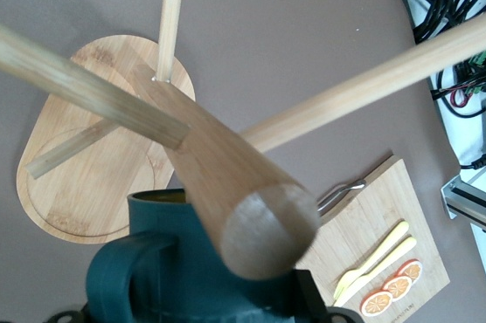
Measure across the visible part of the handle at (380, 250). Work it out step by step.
Actual size ~ 10.0 cm
Edges: (362, 271), (407, 222)
Size in pixels = sqrt((407 - 362)**2 + (271 - 222)**2) = 67 px
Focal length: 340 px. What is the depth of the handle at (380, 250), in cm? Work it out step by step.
Depth = focal length * actual size / size in pixels = 340 * 10.0 / 67 = 50.7 cm
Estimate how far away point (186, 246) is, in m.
0.119
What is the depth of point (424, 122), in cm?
47.7
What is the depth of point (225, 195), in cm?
7.2
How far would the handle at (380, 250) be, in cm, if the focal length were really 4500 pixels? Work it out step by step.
Depth = focal length * actual size / size in pixels = 4500 * 10.0 / 67 = 671.6 cm
